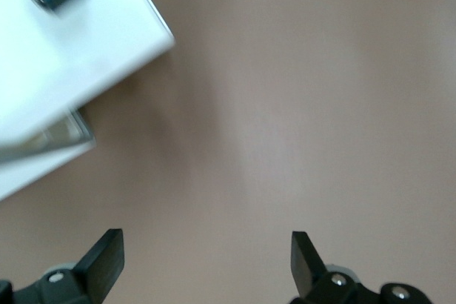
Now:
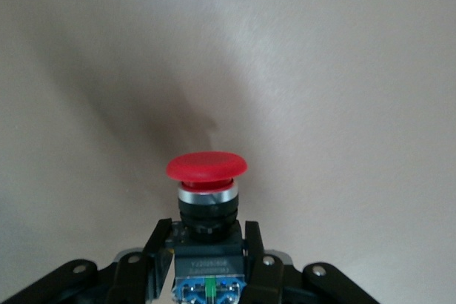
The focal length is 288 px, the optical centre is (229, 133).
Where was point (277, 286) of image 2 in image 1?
on the gripper
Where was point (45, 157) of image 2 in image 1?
[189, 245]
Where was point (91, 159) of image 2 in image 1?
[209, 252]
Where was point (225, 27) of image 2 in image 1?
[292, 214]
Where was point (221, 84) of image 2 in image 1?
[282, 237]
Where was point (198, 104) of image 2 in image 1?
[268, 243]
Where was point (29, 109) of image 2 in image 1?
[191, 221]
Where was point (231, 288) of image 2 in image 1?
out of view
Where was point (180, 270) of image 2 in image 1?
out of view
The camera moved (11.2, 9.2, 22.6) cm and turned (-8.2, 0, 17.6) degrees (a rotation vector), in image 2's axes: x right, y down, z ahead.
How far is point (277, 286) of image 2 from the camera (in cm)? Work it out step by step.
Match in image 1: it moves with the camera, so can't triangulate
Estimated depth ≈ 9.9 cm
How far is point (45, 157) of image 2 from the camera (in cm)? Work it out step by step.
Match in image 1: (189, 245)
Lens distortion: small
With the camera's turn undone = (189, 245) rotated by (8.2, 0, -17.6) degrees = (219, 207)
Parallax in x = 219 − 45 = 174 px
Pixels from centre = 219 − 229 = -10 px
Depth = (focal length × move right − pixels from centre × move ahead) / parallax = (288 × 11.2 − (-10) × 22.6) / 174 = (3225.6 − (-226)) / 174 = 3451.6 / 174 = 19.8 cm
